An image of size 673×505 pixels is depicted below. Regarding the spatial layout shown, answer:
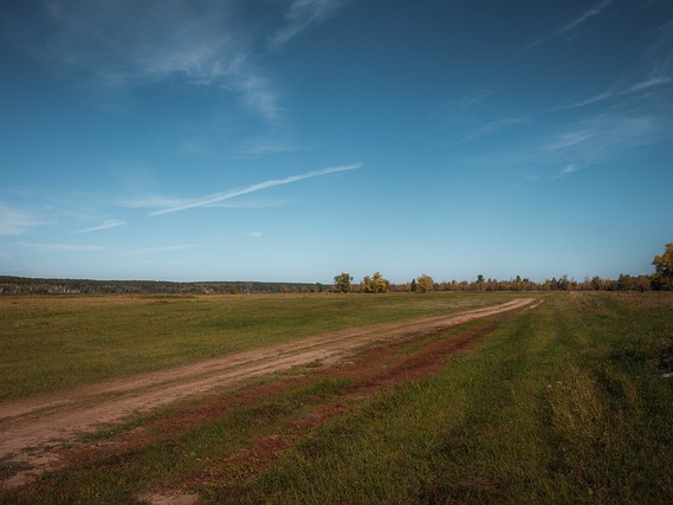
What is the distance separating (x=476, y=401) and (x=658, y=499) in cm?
505

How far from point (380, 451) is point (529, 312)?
42.4 m

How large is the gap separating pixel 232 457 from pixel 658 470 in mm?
7269

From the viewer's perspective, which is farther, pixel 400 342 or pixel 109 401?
pixel 400 342

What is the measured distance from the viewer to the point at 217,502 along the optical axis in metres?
6.27

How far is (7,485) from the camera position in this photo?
719cm

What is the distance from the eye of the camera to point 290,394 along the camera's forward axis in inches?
506

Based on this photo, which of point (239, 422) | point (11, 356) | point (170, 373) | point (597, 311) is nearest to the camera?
point (239, 422)

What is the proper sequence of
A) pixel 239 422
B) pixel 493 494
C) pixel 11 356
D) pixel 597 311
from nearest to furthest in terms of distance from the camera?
pixel 493 494, pixel 239 422, pixel 11 356, pixel 597 311

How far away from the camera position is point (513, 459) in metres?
6.86

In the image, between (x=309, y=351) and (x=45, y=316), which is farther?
(x=45, y=316)

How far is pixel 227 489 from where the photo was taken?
21.8 ft

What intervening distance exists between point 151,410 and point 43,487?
4880mm

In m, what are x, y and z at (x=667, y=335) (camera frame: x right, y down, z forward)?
(13.39, 3.38, 16.31)

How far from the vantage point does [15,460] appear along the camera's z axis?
329 inches

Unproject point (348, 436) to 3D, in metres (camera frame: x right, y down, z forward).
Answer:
(0.25, 3.98, 8.57)

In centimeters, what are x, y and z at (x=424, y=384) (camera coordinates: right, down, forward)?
(274, 418, 1258)

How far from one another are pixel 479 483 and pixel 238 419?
642 centimetres

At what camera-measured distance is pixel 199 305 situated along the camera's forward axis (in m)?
60.1

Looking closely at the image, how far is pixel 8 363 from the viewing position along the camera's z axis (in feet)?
63.0

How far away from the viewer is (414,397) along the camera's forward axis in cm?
1112

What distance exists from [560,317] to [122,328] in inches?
1494

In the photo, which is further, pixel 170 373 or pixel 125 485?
pixel 170 373
